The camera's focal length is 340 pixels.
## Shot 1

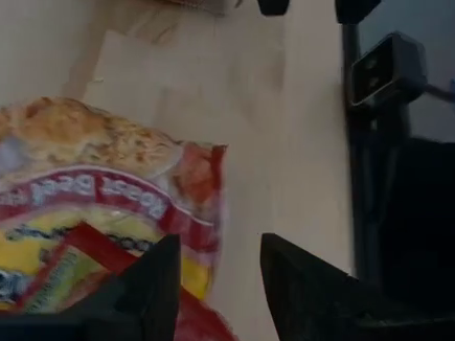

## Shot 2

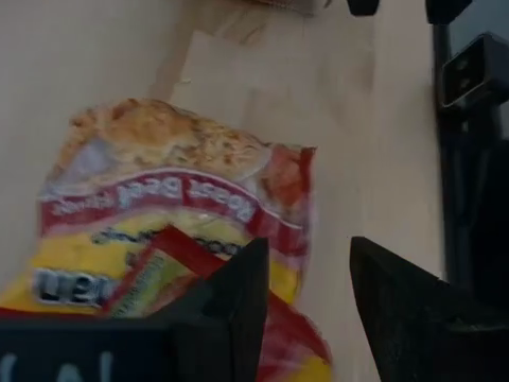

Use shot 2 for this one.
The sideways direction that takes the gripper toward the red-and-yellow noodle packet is left.
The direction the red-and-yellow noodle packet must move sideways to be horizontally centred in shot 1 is right.
